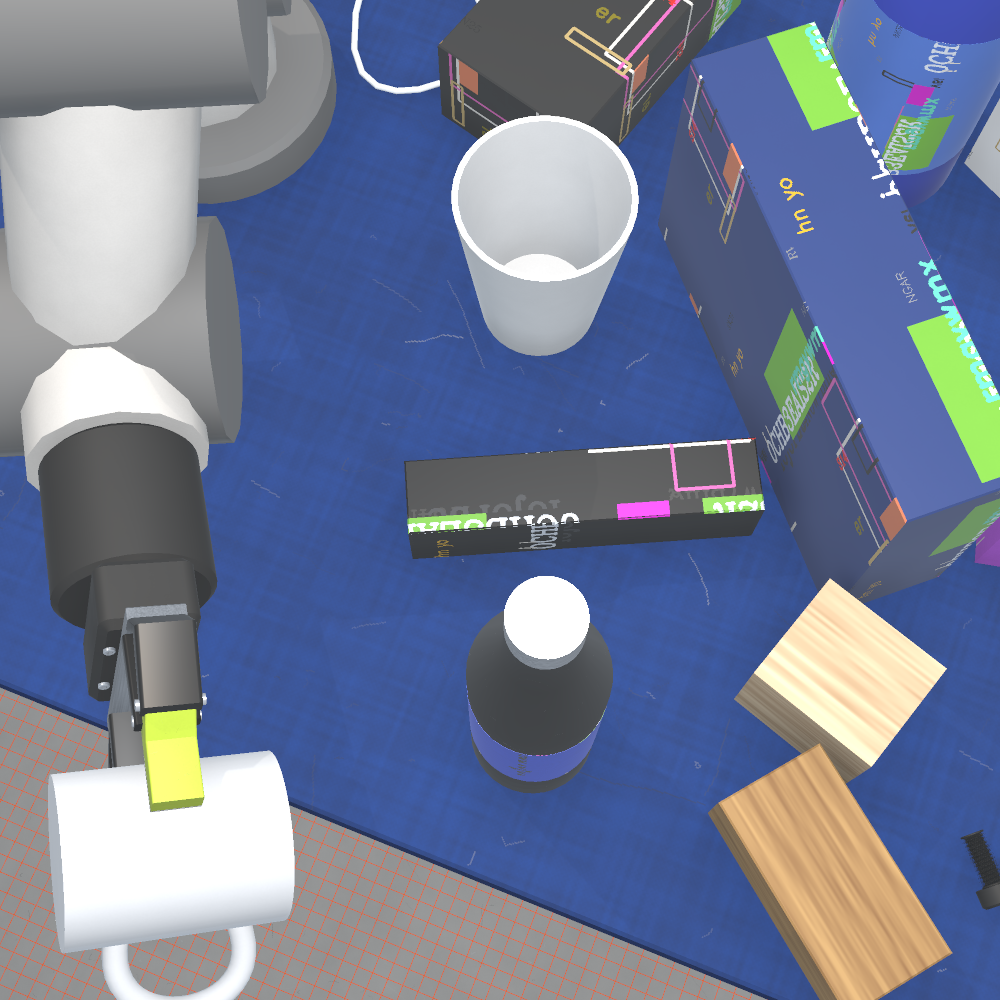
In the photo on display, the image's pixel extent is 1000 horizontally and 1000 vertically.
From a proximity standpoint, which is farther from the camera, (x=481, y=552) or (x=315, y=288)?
(x=315, y=288)

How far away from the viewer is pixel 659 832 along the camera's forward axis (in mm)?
745

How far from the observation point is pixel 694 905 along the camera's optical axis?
2.408ft

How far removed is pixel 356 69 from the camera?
879 mm

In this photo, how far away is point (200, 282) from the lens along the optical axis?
2.244 feet

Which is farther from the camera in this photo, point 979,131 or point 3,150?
point 979,131

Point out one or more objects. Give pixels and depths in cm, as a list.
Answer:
- box [829, 318]: 66.0 cm
- block [828, 881]: 69.9 cm

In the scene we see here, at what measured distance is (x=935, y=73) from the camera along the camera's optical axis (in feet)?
2.382

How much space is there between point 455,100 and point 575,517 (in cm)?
25.3

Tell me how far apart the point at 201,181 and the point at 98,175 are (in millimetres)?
215

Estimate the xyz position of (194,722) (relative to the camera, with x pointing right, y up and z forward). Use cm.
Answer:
(-11.6, -8.5, 58.9)

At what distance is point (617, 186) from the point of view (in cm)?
74.5

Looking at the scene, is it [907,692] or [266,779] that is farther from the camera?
[907,692]

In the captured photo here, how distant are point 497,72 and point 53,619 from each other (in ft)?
1.182

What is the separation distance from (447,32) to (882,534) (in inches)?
16.15

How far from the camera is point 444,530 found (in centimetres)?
74.6

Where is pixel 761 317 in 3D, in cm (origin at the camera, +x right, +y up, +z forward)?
(12.3, 8.6, 72.5)

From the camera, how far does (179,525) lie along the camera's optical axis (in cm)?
65.7
